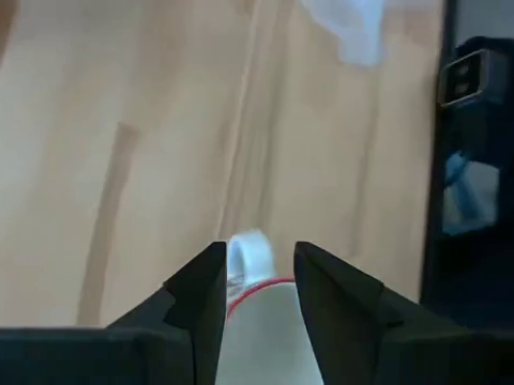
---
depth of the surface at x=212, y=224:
28.0 centimetres
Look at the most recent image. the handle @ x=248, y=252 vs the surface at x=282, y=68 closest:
The handle @ x=248, y=252
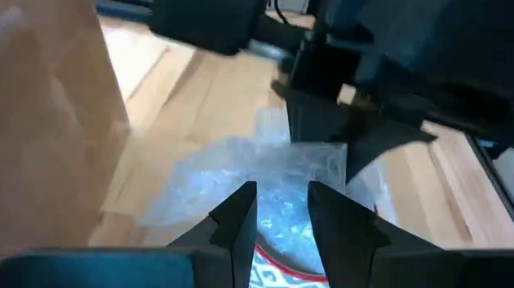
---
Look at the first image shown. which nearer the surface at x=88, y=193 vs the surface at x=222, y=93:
The surface at x=88, y=193
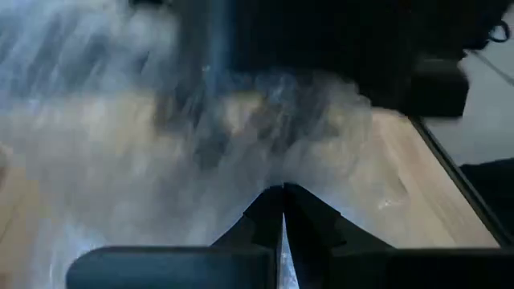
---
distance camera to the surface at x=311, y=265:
7.0 centimetres
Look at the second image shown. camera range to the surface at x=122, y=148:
28.3 centimetres
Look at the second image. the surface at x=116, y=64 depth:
37.8 centimetres
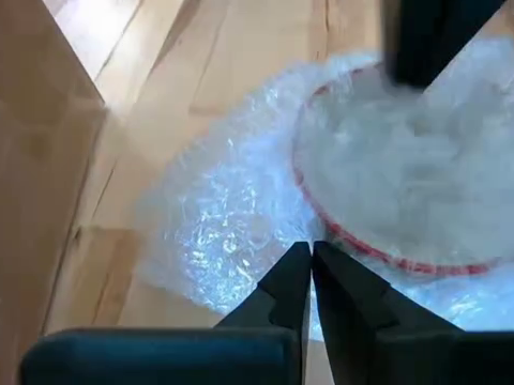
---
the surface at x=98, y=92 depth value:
27.5 centimetres
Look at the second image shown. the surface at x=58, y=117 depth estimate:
17.6 centimetres
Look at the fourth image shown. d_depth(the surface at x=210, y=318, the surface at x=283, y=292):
11.7 centimetres
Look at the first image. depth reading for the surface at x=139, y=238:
26.1 centimetres
